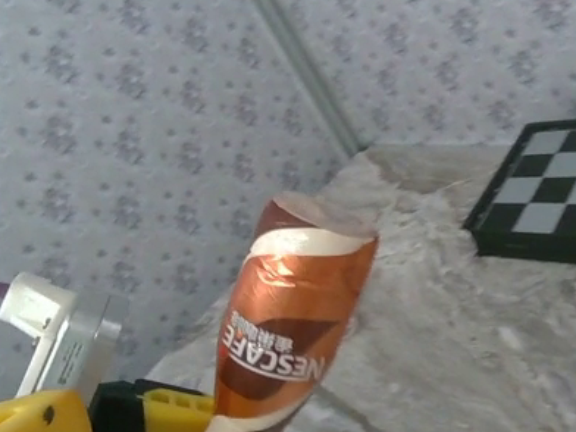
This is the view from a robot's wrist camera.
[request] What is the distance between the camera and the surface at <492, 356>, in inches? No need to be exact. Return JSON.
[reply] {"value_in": 19}
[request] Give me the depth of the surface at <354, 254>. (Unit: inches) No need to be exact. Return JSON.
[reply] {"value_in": 10}
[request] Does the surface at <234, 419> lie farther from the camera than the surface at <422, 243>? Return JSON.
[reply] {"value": false}
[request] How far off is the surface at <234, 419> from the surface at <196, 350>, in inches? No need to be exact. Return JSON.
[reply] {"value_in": 19}
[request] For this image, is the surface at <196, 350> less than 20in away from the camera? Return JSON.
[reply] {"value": false}
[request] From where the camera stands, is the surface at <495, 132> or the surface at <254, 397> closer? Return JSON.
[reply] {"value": "surface at <254, 397>"}
